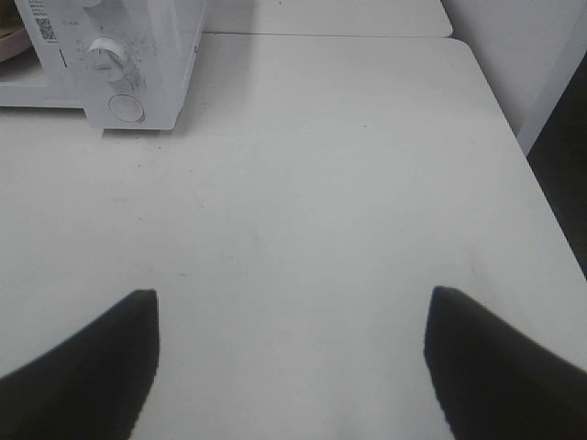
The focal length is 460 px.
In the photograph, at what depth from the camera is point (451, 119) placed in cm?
57.0

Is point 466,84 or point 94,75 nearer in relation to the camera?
point 94,75

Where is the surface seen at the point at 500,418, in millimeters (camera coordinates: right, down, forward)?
(38, 40, 85)

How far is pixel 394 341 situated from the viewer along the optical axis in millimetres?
373

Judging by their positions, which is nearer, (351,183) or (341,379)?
(341,379)

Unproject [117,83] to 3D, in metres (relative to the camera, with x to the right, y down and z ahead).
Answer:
(-0.179, -0.121, 0.471)

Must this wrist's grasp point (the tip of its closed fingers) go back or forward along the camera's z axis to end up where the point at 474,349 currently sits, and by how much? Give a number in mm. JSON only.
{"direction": "back", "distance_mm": 25}

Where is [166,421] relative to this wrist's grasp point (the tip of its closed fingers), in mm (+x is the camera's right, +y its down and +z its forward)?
(-91, 126, 212)

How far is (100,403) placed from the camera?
85mm

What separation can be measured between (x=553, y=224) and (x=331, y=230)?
223 millimetres

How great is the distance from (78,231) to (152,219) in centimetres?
6.9

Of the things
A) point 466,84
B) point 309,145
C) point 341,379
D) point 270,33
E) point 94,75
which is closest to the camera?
point 341,379

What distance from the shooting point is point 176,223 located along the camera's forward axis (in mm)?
451

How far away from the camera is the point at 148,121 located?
50.9 cm

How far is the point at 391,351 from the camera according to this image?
36.8 centimetres

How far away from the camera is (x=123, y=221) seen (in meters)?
0.45

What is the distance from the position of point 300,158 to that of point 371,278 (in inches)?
6.65

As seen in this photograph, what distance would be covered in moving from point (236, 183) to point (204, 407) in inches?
8.91

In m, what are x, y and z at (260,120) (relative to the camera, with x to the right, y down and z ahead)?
(-0.041, -0.100, 0.559)

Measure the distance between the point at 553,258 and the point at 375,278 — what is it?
0.17 metres

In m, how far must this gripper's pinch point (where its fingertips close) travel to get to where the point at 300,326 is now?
0.27

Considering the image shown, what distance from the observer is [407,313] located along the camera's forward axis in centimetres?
39.0

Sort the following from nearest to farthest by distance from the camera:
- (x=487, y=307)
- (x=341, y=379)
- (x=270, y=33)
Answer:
(x=341, y=379) → (x=487, y=307) → (x=270, y=33)

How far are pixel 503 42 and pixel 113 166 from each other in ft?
1.72

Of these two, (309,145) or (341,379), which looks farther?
(309,145)

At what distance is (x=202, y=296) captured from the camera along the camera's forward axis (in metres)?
0.40

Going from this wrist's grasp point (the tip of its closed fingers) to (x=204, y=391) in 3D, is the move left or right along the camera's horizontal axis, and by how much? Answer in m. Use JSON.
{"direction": "left", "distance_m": 0.067}
